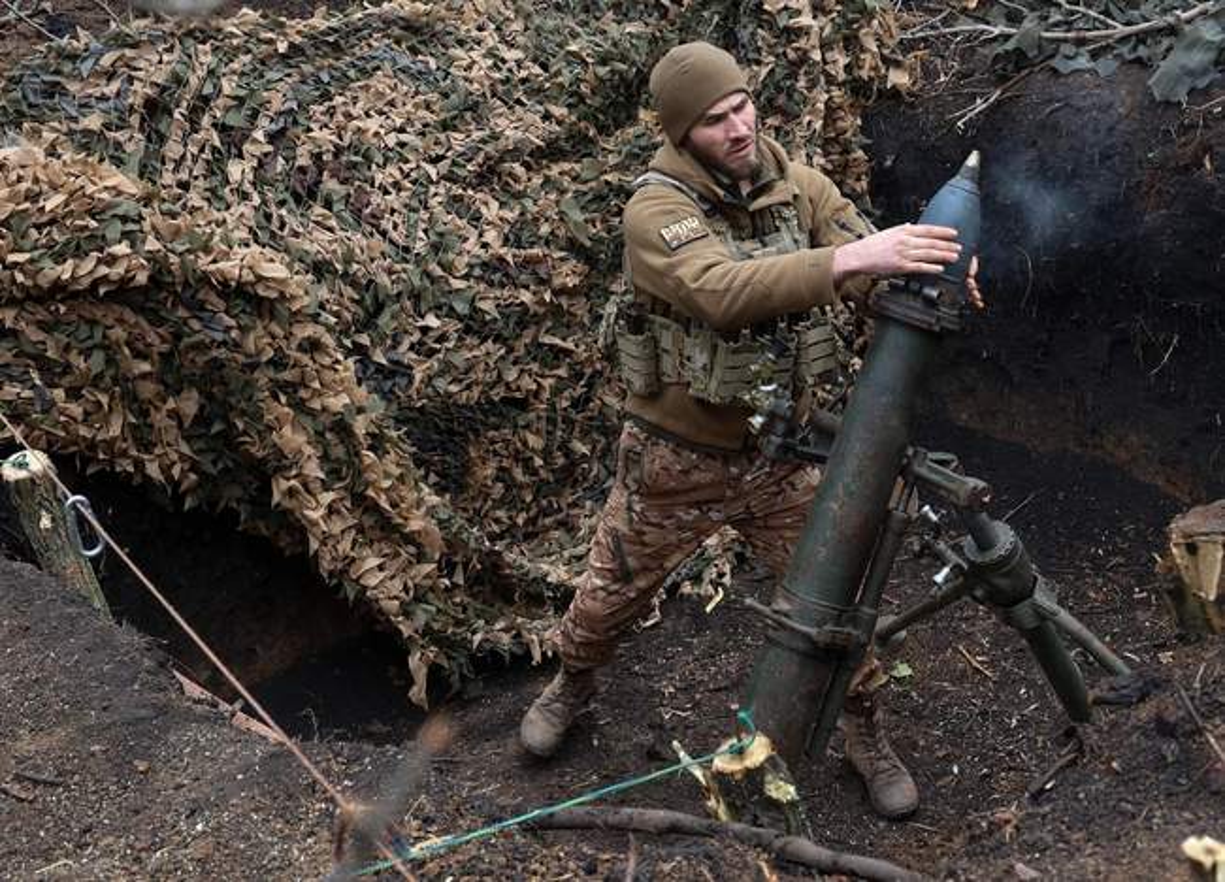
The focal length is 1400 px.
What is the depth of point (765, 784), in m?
3.00
